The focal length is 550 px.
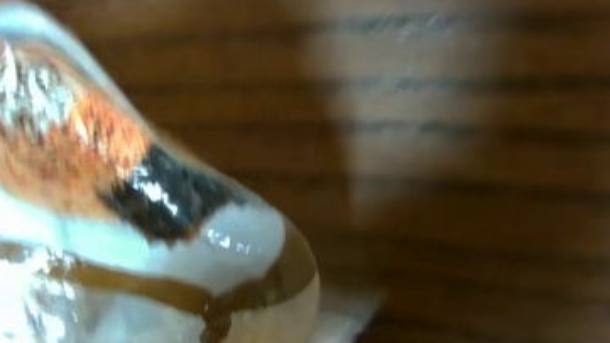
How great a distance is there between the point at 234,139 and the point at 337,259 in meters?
0.025

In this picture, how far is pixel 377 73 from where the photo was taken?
0.076m

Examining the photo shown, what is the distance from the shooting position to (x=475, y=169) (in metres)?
0.076

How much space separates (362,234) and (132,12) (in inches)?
1.90

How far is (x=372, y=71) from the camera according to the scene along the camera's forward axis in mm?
76

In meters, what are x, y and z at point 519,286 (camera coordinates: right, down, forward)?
(0.030, 0.016, 0.079)

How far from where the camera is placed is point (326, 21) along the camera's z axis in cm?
7.5

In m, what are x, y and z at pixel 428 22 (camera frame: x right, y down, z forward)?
(0.015, -0.019, 0.072)

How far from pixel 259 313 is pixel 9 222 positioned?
4.7 centimetres

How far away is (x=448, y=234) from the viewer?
0.080 m

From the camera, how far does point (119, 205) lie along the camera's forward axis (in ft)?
0.283

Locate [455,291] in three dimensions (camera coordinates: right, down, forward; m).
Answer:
(0.022, 0.018, 0.082)

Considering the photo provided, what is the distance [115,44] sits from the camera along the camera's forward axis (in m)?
0.085

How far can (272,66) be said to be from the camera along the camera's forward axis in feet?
0.261

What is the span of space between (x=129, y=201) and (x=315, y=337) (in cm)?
3.8

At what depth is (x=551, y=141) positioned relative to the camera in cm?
7.2

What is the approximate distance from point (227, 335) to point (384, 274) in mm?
29
